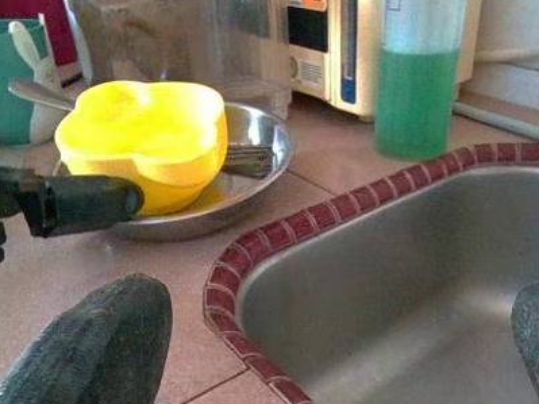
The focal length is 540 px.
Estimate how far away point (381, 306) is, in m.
0.431
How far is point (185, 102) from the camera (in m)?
0.364
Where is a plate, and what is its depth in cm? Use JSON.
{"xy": [251, 169], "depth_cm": 35.8}
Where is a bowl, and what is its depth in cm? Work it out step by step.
Location: (146, 135)
Edges: (57, 148), (227, 148)
Span in pixels = 227 - 57 = 170 px
True span: about 10.0 cm
Depth = focal length * true span / span in pixels = 540 * 10.0 / 170 = 31.8 cm
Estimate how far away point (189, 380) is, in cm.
23.8
